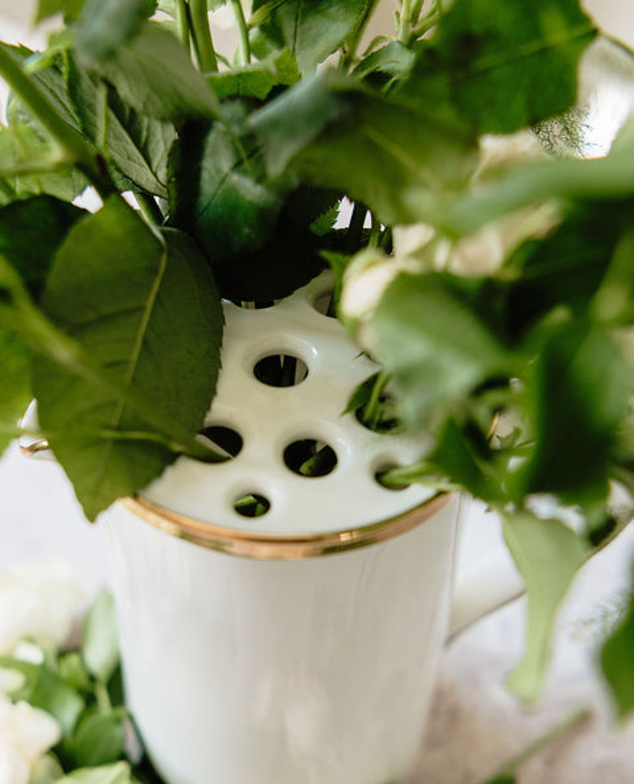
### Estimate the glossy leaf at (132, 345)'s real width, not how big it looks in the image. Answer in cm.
5.2 centimetres.

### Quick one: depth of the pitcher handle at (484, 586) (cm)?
55.1 centimetres.

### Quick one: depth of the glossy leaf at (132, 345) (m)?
0.405 metres.

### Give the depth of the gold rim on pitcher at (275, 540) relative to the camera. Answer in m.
0.403 metres.

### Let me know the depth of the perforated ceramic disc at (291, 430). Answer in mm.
434 millimetres.

